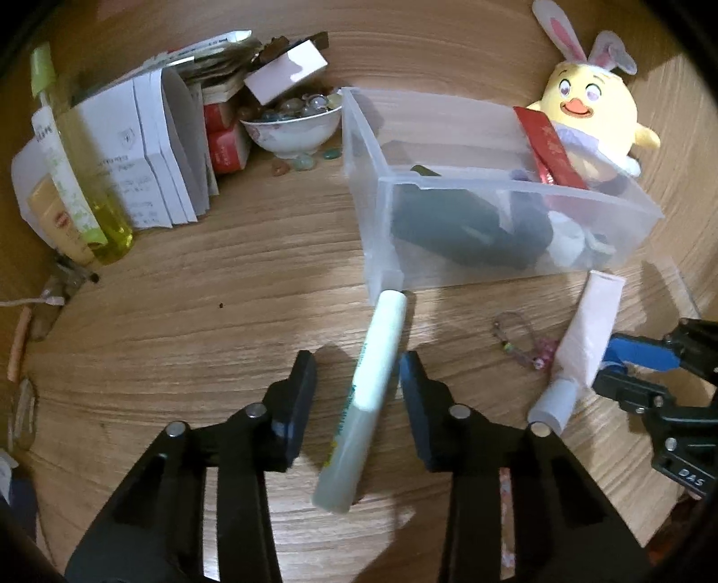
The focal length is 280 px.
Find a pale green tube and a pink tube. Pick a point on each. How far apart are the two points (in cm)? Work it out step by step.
Pale green tube: at (364, 395), depth ≈ 10.8 cm
Pink tube: at (588, 332), depth ≈ 12.1 cm
Offset across the image ≈ 13.6 cm
Depth offset = 12.1 − 10.8 = 1.3 cm
Straight-line distance = √(offset across the image² + depth offset²) = √(13.6² + 1.3²) = 13.7 cm
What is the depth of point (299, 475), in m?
0.10
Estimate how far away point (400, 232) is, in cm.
11.0
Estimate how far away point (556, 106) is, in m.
0.23
